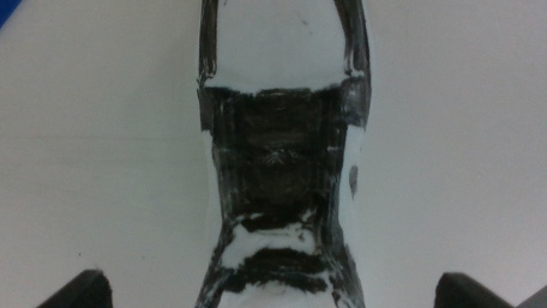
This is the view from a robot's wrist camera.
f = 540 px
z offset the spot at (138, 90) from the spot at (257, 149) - 0.045 metres.
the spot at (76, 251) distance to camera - 0.208 metres.
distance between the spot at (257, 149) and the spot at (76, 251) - 0.104 metres.
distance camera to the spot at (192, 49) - 0.186 metres.
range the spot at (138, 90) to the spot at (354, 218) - 0.090 metres.
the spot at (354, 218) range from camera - 0.196 metres.
